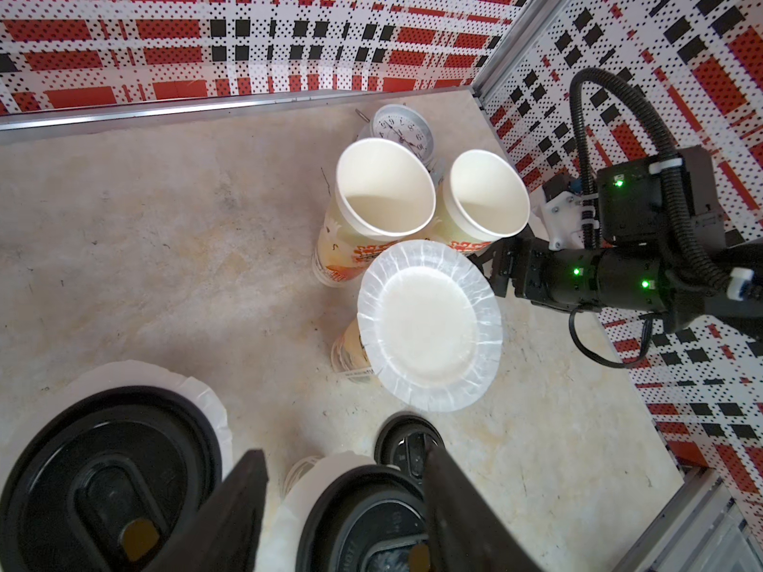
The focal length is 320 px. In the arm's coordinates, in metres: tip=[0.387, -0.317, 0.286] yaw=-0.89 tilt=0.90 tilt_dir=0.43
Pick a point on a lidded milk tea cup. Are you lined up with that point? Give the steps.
Lidded milk tea cup: pixel (358, 515)
Where the gripper would land if it went straight down: (265, 435)
Offset right in the picture ≈ 0.034 m
Offset up in the picture ≈ -0.031 m
Picture right, in the arm's axes = (cos(yaw), sin(yaw)) = (cos(-0.89), sin(-0.89)) = (0.629, -0.777)
Picture up, in the arm's axes = (-sin(yaw), cos(yaw)) = (0.777, 0.629)
Move = offset right × picture right + offset up × picture up = 0.034 × (0.629, -0.777) + (-0.031) × (0.777, 0.629) = (-0.003, -0.046) m
Goal = tip + move = (0.387, -0.317) + (-0.003, -0.046) = (0.384, -0.363) m
Distance to move = √((-0.003)² + (-0.046)²) = 0.046 m
Lined up (within 0.02 m)? 0.046 ≥ 0.02, so no
